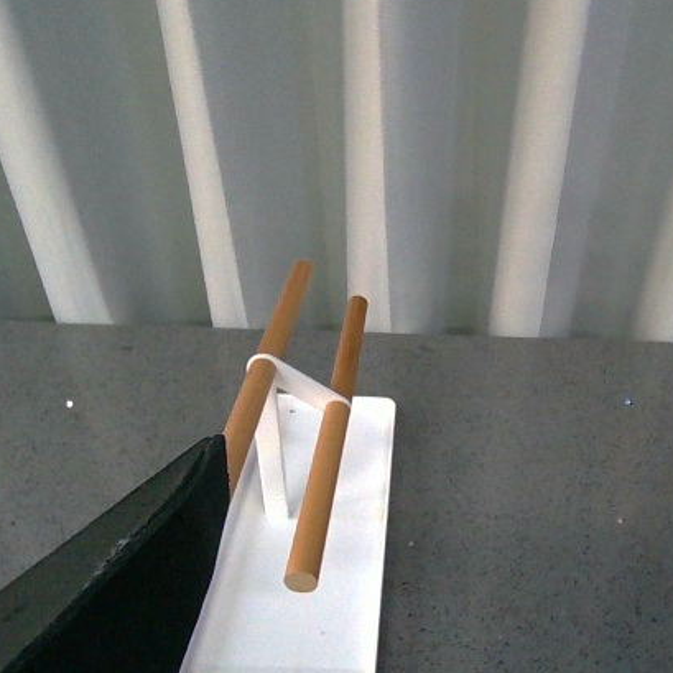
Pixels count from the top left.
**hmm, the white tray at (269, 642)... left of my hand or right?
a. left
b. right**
a. left

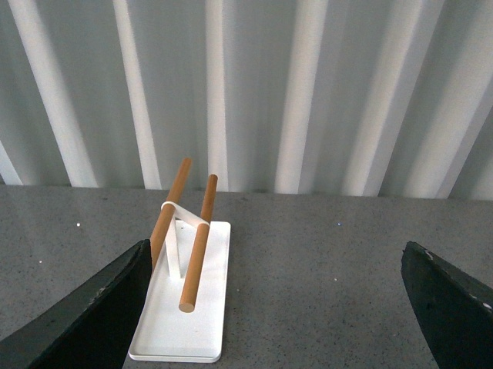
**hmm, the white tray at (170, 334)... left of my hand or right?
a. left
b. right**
a. left

